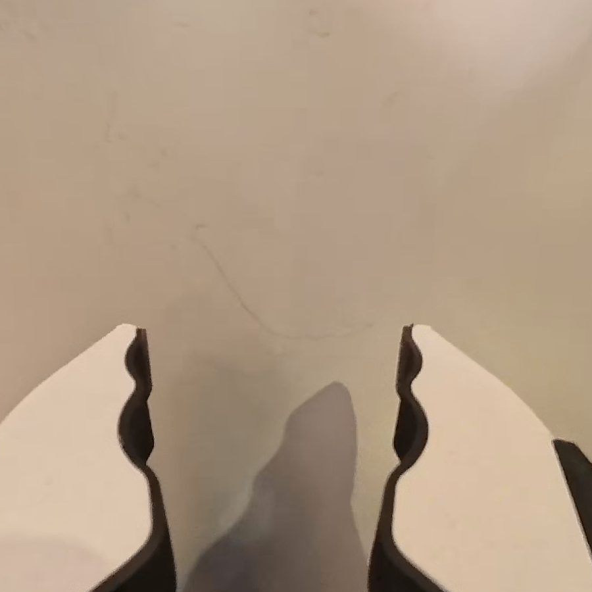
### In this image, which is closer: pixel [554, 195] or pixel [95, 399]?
pixel [95, 399]

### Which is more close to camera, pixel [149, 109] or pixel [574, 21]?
pixel [149, 109]

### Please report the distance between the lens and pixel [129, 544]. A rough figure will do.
roughly 7 cm

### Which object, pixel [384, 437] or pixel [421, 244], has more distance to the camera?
pixel [421, 244]

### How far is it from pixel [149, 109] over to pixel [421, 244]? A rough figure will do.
roughly 11 cm

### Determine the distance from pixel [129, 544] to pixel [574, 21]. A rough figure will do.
roughly 27 cm

